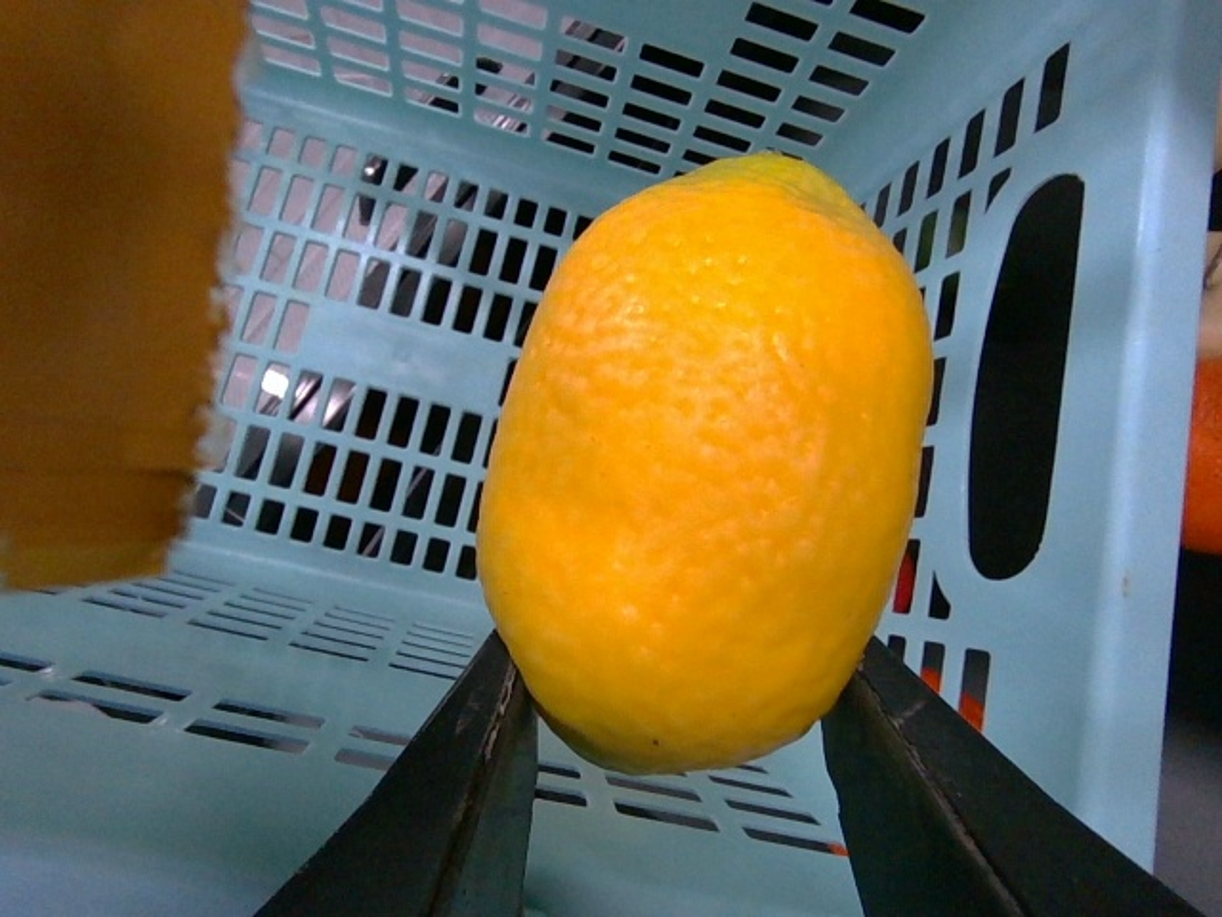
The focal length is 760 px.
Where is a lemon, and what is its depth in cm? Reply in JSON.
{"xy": [707, 461], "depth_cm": 7.1}
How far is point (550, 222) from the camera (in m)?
0.335
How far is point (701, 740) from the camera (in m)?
0.075
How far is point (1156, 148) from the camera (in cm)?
16.1
